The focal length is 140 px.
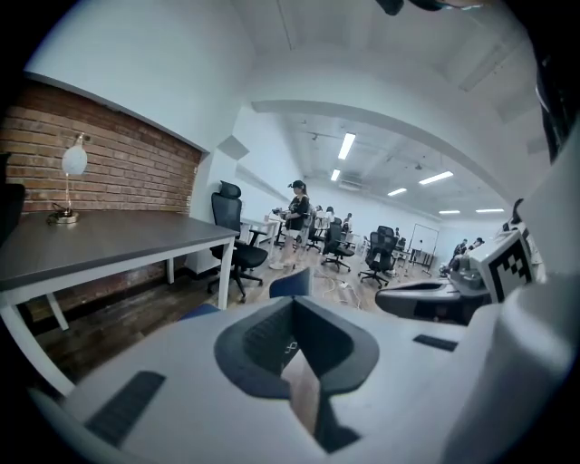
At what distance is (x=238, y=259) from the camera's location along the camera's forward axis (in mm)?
1209

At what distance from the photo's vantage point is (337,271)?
2706mm

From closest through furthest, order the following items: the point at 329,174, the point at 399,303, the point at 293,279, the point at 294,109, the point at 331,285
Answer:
the point at 399,303, the point at 293,279, the point at 294,109, the point at 331,285, the point at 329,174

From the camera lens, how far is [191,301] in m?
1.00

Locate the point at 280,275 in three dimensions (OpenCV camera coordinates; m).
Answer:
(-0.147, 0.675, 2.025)

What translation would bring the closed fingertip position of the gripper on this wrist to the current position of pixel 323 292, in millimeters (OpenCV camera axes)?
(463, 803, 1671)

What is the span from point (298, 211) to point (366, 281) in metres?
1.93

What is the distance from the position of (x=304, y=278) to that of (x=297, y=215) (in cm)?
175.4

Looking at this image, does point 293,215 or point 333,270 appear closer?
point 293,215

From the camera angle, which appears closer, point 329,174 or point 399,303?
point 399,303

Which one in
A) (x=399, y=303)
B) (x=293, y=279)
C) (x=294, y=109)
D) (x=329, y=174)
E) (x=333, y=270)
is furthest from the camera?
(x=329, y=174)

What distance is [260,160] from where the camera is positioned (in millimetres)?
2123

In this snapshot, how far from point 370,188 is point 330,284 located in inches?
158.14

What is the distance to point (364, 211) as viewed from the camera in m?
4.50

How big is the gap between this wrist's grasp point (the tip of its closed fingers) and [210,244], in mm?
733

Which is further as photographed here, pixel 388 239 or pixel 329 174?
pixel 329 174

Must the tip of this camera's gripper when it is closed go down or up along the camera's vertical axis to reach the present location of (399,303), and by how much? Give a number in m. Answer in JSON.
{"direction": "down", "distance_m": 0.029}

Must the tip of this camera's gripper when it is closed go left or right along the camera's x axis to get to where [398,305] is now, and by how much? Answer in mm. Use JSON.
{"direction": "right", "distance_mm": 116}

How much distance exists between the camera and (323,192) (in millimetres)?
4798

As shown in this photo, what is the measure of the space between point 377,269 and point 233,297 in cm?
239.6

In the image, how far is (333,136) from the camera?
105.98 inches

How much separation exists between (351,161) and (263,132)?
9.679ft

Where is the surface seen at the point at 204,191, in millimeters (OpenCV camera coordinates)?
(-845, -388, 1194)

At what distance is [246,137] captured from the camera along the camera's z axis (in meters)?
1.31

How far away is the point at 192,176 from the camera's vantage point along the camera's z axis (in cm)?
116.8

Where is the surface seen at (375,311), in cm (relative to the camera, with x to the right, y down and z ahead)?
(110.6, 104.3, 145.1)

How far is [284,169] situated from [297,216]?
1.81 meters
